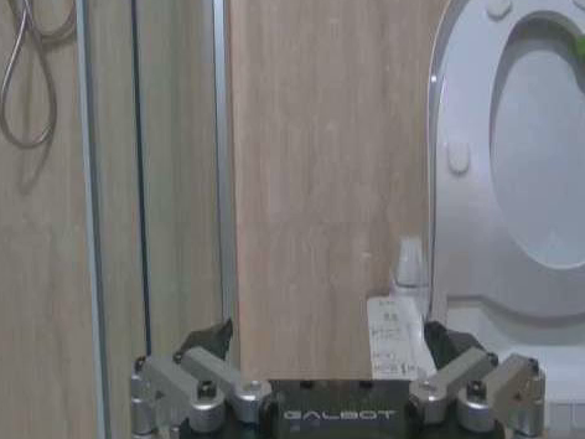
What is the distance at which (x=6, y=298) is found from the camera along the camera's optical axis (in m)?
1.054

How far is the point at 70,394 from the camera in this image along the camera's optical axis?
1.050 m

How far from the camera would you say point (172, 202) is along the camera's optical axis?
732mm

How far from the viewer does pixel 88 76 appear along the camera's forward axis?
0.483 m

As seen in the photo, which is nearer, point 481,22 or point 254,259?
point 481,22

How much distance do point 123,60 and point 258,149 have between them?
0.481m

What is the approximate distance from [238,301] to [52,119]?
0.567 m

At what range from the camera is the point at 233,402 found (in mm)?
134

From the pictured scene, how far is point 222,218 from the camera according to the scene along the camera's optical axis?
40.01 inches

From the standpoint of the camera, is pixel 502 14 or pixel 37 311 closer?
pixel 502 14

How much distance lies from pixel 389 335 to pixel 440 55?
359mm

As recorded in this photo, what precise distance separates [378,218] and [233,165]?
1.219 ft

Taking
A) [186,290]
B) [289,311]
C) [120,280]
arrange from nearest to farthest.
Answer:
1. [120,280]
2. [186,290]
3. [289,311]

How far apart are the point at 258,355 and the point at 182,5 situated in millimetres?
636

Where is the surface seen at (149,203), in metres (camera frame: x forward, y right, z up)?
(0.537, -0.188, 0.016)

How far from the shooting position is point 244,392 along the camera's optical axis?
5.20 inches

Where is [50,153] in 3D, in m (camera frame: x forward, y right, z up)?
(1.012, -0.597, 0.123)

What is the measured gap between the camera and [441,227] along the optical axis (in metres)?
0.594

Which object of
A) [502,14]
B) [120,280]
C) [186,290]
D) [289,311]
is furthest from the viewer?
[289,311]

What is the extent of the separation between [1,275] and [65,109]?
14.24 inches

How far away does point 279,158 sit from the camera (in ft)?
3.235

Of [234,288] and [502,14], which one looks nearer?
[502,14]

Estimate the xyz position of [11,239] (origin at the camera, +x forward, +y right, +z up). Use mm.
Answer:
(1041, -706, -38)
